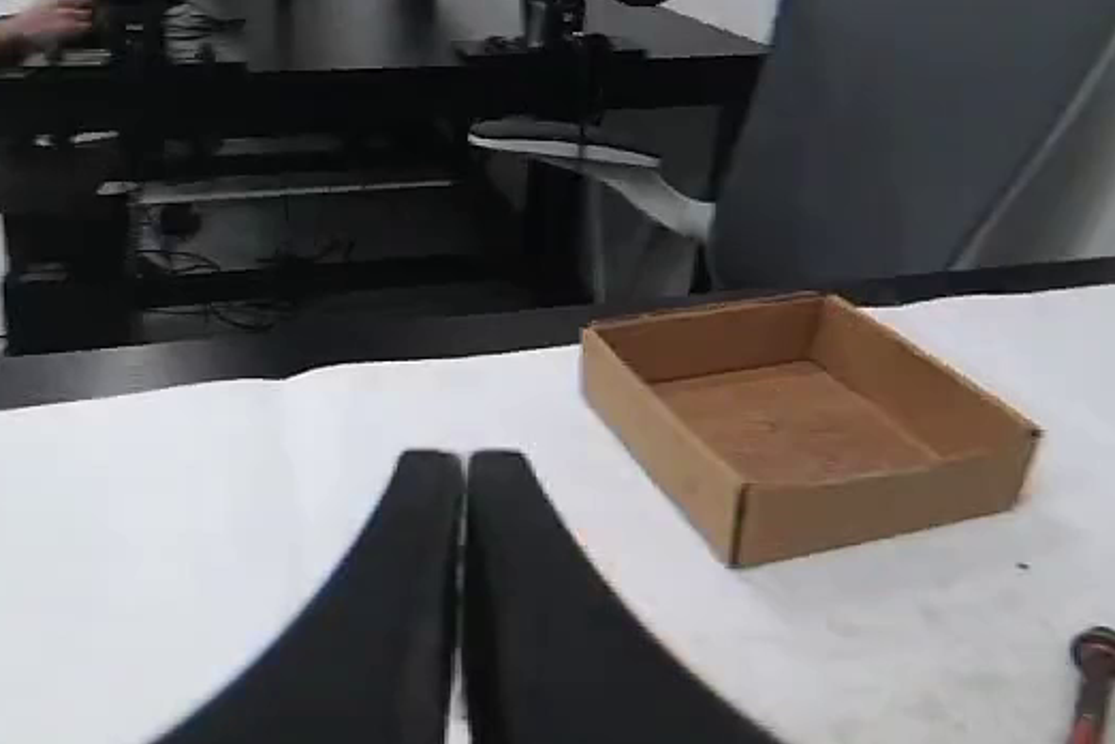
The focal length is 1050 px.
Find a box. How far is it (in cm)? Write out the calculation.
Position in the image: (799, 428)
Opposite edges: (633, 451), (987, 395)
Apparent size = sqrt((987 - 633)^2 + (451 - 395)^2) = 358 px
Actual size: about 16.7 cm
Depth = focal length * actual size / apparent size = 1050 * 16.7 / 358 = 49.0 cm
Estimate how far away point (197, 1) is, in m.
1.757
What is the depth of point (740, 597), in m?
0.417
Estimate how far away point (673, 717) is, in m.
0.068
